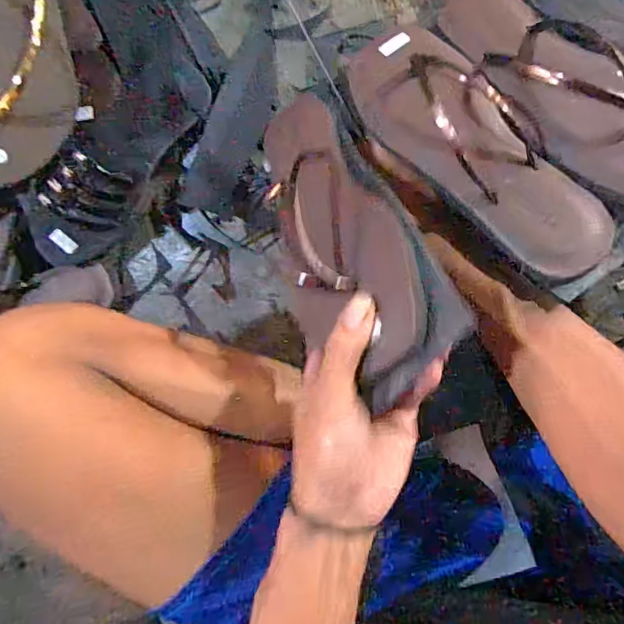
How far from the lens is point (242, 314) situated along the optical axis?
569 millimetres

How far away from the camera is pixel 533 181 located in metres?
0.325

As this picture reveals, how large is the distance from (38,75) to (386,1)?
0.339 meters

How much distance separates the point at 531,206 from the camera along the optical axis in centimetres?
32.5

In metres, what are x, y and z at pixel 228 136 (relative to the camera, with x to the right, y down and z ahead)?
(-0.087, -0.188, 0.536)

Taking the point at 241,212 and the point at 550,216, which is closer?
the point at 550,216

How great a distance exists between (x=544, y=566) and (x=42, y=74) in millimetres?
541

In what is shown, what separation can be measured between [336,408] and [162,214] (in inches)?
13.74

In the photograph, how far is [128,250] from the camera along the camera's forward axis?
56.1cm

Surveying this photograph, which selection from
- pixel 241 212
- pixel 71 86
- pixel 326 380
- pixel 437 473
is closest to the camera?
pixel 326 380

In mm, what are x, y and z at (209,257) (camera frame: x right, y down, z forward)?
(-106, -62, 561)

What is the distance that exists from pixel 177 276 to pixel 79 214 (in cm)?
11.2

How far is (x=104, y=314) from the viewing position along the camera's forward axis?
39.9 centimetres

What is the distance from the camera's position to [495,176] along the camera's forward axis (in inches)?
13.05

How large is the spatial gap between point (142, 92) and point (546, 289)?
0.421 m

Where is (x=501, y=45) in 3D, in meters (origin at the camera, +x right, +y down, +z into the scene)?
(0.144, -0.202, 0.358)

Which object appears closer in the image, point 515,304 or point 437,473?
point 515,304

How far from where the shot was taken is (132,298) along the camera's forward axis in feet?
1.863

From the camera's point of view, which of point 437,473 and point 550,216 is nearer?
point 550,216

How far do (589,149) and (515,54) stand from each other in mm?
94

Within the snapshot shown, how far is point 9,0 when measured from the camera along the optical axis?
427 mm

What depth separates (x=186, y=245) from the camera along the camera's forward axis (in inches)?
22.15

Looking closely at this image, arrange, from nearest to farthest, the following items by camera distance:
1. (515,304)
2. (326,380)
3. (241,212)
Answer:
(326,380) → (515,304) → (241,212)
